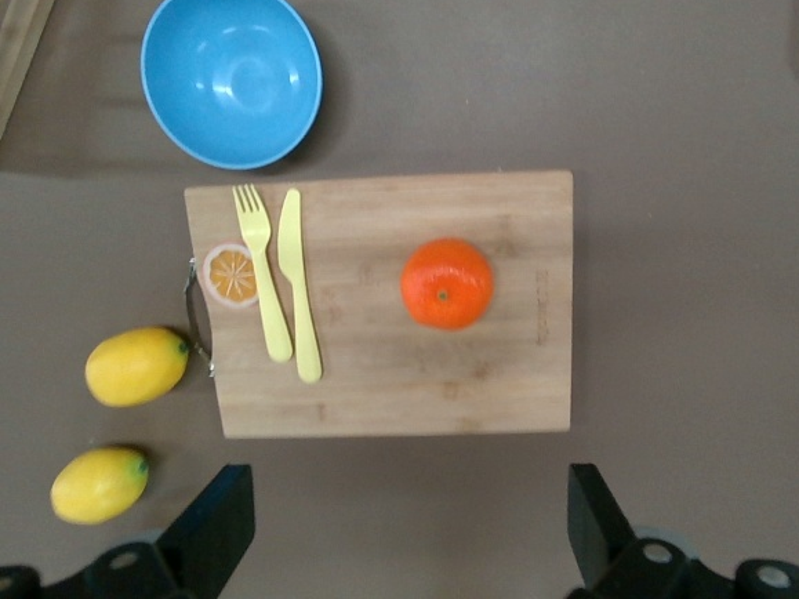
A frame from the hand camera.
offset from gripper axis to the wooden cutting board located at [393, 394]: 0.038 m to the left / 0.077 m down
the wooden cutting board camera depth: 0.492 m
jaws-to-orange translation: 0.009 m to the right / 0.033 m up / 0.250 m forward
